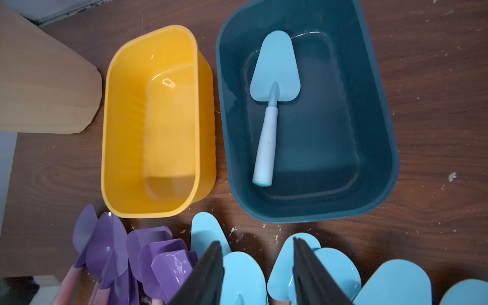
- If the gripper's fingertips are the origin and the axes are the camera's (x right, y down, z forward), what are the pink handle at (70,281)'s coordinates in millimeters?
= [-325, 169, 218]
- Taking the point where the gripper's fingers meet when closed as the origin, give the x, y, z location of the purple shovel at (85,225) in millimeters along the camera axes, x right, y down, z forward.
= [-314, 80, 236]
